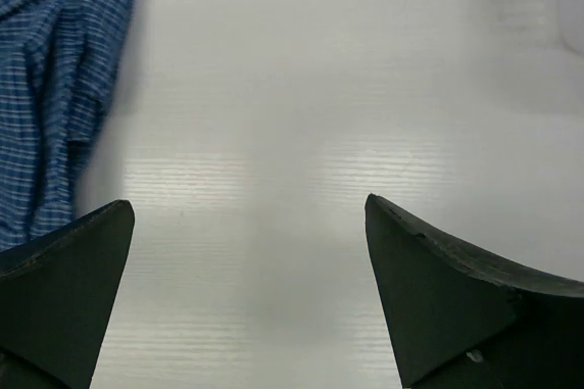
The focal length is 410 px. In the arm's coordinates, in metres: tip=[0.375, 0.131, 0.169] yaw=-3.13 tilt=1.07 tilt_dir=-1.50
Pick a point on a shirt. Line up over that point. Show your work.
Shirt: pixel (31, 14)
Going straight down, the gripper lands at: (277, 220)
Error right in the image ≈ -0.162 m
Error up in the image ≈ 0.139 m
Image right, in the arm's axes = (cos(yaw), sin(yaw)) = (cos(-3.13), sin(-3.13)) = (-1.000, -0.012)
Image up, in the arm's axes = (-sin(yaw), cos(yaw)) = (0.012, -1.000)
Move = error right * image right + error up * image up = -0.162 * (-1.000, -0.012) + 0.139 * (0.012, -1.000) = (0.164, -0.137) m
Goal = tip + move = (0.375, 0.131) + (0.164, -0.137) = (0.539, -0.006) m
Length of the move = sqrt(0.164^2 + (-0.137)^2) = 0.214 m
Already lined up (within 0.02 m)? 0.214 >= 0.02, so no
